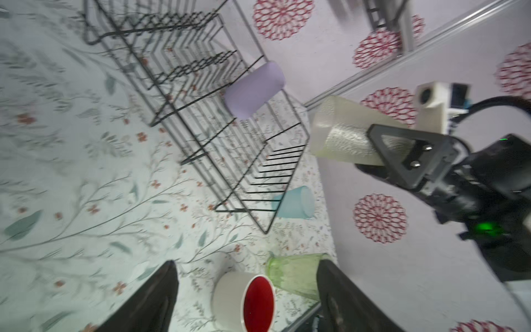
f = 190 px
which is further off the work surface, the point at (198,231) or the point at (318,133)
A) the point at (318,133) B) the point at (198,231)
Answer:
A)
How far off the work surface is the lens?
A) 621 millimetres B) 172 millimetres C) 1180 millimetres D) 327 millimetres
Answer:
D)
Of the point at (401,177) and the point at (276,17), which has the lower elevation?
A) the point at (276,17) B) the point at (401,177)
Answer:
A)
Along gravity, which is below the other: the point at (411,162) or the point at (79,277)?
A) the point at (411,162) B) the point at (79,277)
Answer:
B)
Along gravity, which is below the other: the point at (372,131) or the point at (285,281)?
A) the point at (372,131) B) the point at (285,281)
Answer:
B)
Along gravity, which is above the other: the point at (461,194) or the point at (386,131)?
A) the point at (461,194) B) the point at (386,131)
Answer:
A)
